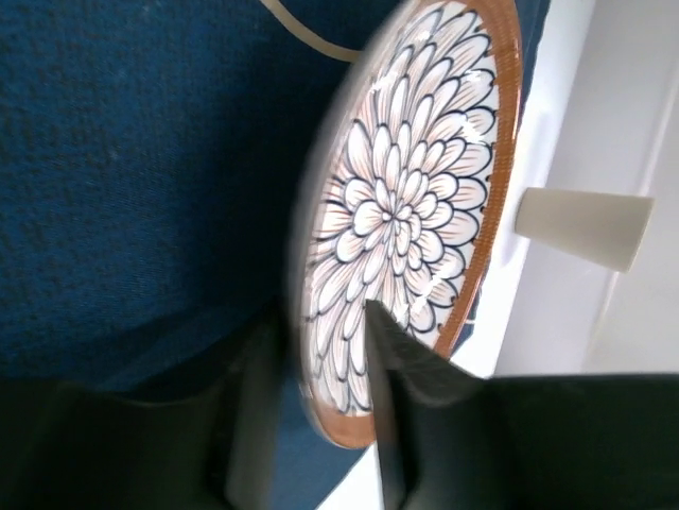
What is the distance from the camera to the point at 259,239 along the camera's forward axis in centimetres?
14.1

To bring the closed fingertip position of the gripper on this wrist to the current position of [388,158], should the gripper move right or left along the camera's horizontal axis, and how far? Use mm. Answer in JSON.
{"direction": "right", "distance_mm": 26}

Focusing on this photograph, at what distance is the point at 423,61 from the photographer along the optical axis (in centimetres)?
17.5

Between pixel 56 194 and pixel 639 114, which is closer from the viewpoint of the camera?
pixel 56 194

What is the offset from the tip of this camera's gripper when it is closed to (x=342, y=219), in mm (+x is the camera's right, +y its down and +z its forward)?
(6, -33, 18)

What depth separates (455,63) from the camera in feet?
0.62

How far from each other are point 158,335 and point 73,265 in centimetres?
3.3

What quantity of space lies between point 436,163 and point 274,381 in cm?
15.8

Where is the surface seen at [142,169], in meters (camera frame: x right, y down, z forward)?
(-0.049, -0.022, 0.100)

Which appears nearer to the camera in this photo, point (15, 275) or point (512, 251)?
point (15, 275)

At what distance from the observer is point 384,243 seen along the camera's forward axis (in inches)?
8.03

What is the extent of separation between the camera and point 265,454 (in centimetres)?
11.1

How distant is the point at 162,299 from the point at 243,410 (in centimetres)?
4.6

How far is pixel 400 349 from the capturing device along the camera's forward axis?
0.09m

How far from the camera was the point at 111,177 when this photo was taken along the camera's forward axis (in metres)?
0.10

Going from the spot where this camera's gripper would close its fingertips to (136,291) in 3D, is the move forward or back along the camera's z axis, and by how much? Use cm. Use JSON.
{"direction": "back", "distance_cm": 4.1}

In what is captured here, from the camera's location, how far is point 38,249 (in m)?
0.09

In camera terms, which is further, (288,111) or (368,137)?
(368,137)

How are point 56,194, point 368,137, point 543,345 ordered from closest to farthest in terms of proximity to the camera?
1. point 56,194
2. point 368,137
3. point 543,345

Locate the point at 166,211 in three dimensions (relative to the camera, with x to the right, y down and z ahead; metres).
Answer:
(-0.047, -0.013, 0.109)

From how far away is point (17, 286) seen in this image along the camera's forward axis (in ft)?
0.28

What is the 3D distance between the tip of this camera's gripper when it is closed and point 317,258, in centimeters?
2.1

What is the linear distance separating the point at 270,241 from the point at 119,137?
62 mm

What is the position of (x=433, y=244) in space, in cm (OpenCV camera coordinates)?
(5.6, -1.0, 25.8)

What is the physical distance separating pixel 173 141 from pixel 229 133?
18 millimetres

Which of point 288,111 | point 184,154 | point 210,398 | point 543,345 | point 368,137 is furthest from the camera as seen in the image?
point 543,345

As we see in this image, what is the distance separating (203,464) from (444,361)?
5.1 centimetres
